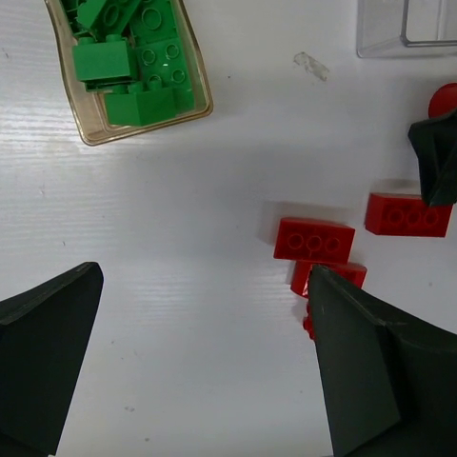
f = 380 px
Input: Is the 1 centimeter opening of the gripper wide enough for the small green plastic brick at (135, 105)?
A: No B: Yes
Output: A
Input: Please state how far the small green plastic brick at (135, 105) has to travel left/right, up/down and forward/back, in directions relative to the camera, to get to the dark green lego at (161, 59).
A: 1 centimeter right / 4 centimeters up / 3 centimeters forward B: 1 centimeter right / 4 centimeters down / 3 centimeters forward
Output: A
